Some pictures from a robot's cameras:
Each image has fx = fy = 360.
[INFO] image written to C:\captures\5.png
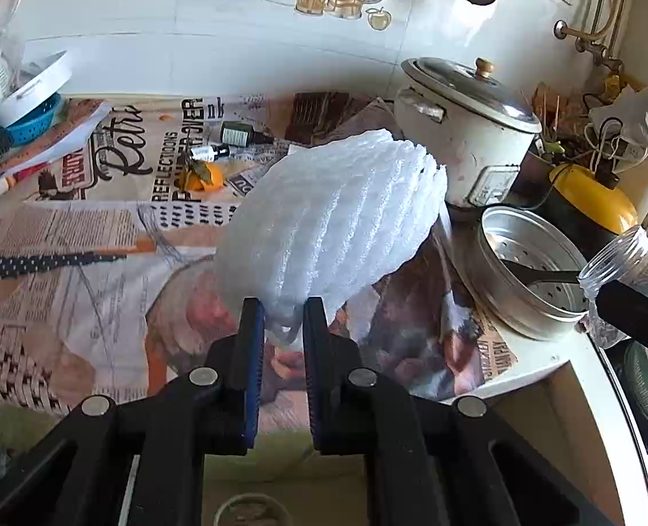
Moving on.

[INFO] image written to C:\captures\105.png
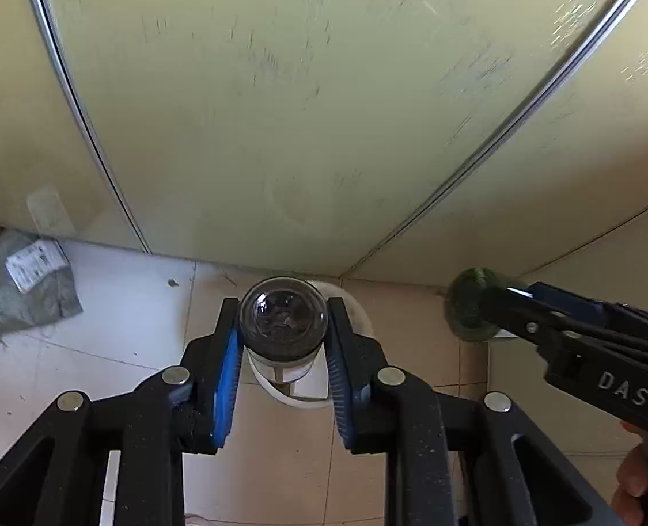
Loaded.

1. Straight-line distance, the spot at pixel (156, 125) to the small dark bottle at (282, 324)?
222 mm
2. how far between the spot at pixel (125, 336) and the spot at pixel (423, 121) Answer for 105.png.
568 mm
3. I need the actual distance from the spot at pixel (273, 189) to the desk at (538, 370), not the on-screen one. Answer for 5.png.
424 mm
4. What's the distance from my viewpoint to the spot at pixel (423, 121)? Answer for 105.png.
240 mm
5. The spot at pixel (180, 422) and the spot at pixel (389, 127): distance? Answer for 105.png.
240 mm
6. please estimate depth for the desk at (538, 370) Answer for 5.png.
379 mm
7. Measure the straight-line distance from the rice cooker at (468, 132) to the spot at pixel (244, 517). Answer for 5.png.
904 mm
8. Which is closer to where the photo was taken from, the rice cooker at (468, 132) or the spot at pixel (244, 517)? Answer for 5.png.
the rice cooker at (468, 132)
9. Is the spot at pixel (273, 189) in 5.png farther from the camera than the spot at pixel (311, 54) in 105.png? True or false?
false
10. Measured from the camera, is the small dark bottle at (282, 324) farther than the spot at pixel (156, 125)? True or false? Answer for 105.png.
false
